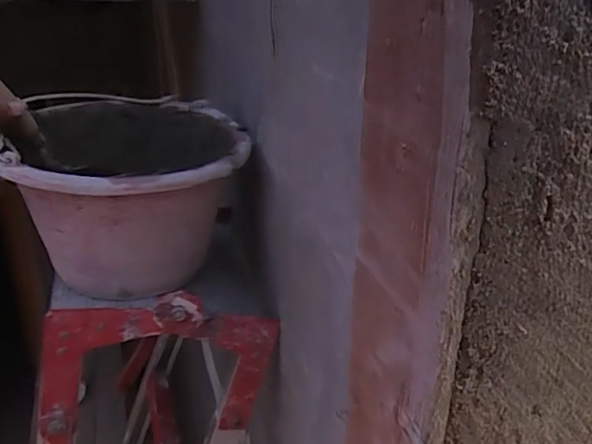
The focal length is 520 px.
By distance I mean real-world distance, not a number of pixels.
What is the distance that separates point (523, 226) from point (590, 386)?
4.81 inches

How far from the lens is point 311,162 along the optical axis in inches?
16.22

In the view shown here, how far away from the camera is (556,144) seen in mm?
198

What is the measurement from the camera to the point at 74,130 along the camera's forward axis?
2.035 ft

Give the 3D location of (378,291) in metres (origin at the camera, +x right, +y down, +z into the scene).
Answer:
(0.047, 0.039, 0.297)

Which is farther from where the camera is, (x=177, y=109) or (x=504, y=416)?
(x=177, y=109)

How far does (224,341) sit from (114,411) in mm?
1655

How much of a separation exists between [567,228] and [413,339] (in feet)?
0.289

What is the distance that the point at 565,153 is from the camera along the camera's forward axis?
20.1 centimetres

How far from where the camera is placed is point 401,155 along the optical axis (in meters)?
0.241

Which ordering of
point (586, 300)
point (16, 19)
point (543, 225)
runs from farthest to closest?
point (16, 19)
point (586, 300)
point (543, 225)

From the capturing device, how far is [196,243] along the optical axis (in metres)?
0.531

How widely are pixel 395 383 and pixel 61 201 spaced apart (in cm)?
33.3

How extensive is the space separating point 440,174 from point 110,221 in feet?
1.176

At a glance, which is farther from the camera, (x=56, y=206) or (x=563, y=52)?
(x=56, y=206)

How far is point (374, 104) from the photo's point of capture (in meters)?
0.268

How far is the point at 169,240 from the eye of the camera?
510mm

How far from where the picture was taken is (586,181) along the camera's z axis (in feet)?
0.690

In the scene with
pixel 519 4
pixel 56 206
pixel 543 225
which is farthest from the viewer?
pixel 56 206

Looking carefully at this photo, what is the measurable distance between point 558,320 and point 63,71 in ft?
2.996

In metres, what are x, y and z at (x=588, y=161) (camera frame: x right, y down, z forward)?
(0.118, -0.024, 0.206)

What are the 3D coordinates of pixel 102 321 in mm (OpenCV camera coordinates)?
(-186, 95, 512)

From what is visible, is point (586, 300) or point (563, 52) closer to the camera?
point (563, 52)
